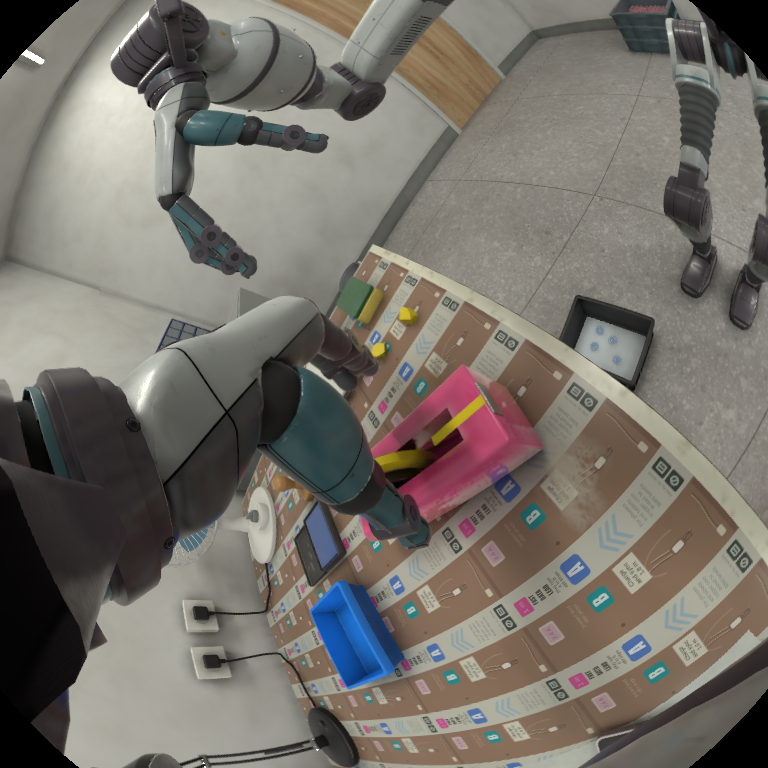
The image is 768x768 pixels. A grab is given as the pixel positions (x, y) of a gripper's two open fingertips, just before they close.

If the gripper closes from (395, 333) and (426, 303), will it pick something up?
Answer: Yes

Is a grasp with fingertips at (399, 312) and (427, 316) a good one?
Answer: Yes

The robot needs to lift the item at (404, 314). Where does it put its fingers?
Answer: [[395, 324], [426, 308]]

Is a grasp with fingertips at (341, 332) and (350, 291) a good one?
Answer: No

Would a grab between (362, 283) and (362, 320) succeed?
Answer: No

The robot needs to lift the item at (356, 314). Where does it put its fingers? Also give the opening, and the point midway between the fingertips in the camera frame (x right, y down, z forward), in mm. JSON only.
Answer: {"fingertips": [[351, 321], [374, 280]], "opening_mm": 86, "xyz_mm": [-39, -152, 529]}

